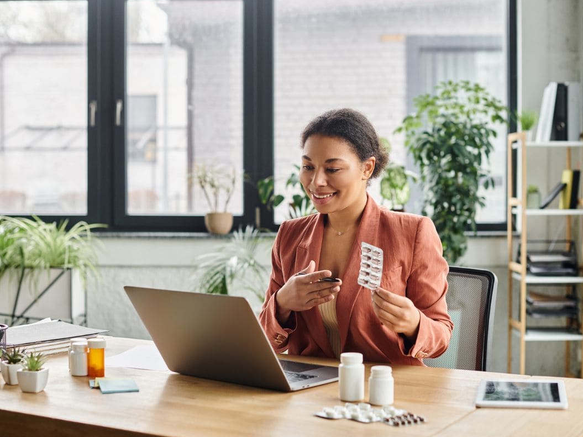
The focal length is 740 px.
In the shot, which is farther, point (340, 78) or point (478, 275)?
point (340, 78)

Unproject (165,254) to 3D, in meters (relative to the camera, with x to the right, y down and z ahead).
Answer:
(-0.70, 0.20, 4.08)

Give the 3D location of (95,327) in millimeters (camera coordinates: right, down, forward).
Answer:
(-1090, 610, 4095)

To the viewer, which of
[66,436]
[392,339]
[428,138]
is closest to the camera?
[66,436]

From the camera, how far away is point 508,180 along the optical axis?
398cm

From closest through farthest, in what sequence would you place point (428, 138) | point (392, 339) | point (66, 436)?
1. point (66, 436)
2. point (392, 339)
3. point (428, 138)

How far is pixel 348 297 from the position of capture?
6.27ft

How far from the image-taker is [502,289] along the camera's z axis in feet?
13.3

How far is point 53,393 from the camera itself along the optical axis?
1485 millimetres

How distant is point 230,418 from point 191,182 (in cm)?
305

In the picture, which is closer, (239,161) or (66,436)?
(66,436)

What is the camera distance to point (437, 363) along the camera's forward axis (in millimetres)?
2078

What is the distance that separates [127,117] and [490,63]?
2099 millimetres

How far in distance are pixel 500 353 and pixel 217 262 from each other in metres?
1.62

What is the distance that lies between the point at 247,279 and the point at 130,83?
1328mm

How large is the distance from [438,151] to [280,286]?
6.01 ft

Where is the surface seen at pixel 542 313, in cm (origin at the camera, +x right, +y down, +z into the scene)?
(126, 48, 369)

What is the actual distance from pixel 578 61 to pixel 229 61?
192 centimetres

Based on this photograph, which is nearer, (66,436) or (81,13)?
(66,436)

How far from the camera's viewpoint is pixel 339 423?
1259 mm

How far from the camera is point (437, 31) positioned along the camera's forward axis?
4.19 meters

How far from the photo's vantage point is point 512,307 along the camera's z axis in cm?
402

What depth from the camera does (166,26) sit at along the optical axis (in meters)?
4.23
